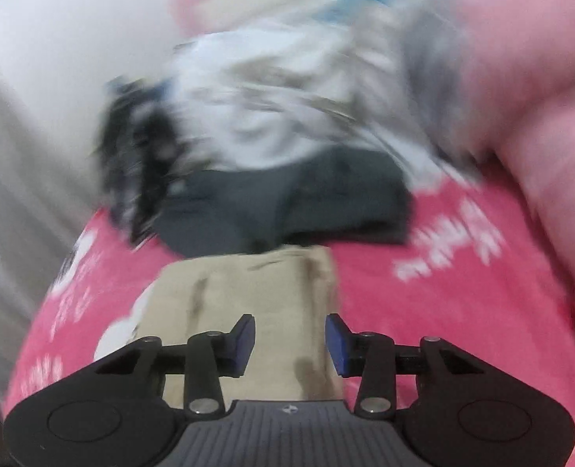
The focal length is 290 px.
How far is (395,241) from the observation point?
270 millimetres

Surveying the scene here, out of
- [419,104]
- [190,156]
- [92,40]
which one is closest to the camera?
[419,104]

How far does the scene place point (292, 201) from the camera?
1.029ft

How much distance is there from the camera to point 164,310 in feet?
0.924

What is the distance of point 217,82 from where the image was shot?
0.406m

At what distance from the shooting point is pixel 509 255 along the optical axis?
0.638 feet

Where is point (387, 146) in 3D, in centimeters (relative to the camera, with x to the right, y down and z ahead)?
(13.0, -11.6, 35.8)

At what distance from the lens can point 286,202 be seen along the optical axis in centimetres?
31.3

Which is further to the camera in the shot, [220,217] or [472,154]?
[220,217]

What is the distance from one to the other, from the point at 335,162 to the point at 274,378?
23.7 centimetres

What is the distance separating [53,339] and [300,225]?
51.5 cm

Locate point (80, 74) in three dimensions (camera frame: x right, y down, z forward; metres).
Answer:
(-1.025, -0.807, 1.018)

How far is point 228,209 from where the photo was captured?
35.6 centimetres

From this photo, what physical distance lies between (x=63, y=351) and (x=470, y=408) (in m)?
0.556

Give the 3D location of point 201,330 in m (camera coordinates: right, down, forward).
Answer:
(-0.076, 0.085, 0.242)

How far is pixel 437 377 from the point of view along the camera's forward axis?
0.060 meters

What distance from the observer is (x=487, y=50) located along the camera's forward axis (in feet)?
0.512

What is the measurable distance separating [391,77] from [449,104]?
0.254 feet

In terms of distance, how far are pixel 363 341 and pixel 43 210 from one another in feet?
5.018

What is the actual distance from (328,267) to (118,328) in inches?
12.22

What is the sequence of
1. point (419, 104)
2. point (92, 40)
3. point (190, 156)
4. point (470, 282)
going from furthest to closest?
1. point (92, 40)
2. point (190, 156)
3. point (419, 104)
4. point (470, 282)

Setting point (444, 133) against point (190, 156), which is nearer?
point (444, 133)

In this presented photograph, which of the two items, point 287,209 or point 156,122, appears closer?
point 287,209
